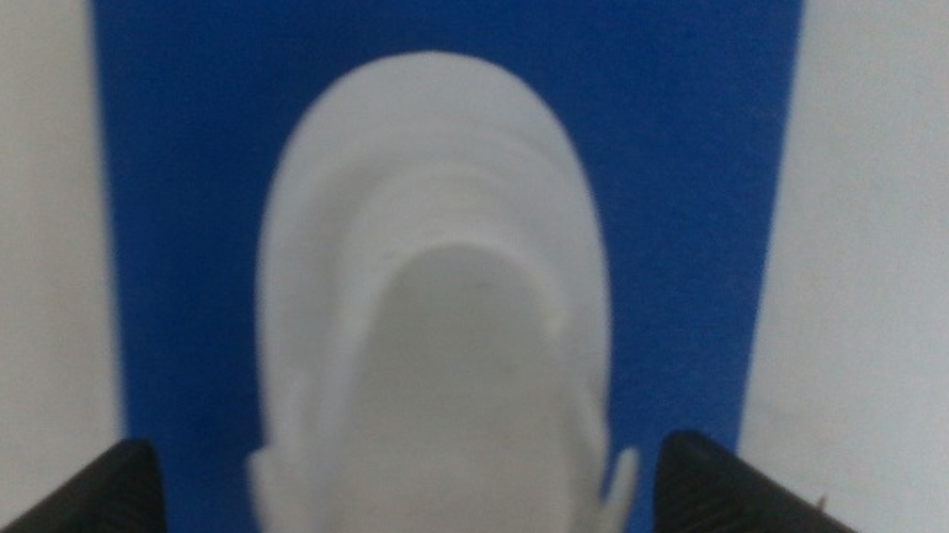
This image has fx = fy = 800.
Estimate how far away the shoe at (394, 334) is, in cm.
13.7
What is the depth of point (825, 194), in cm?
13.0
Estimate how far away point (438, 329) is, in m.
0.132
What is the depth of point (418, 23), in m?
0.124
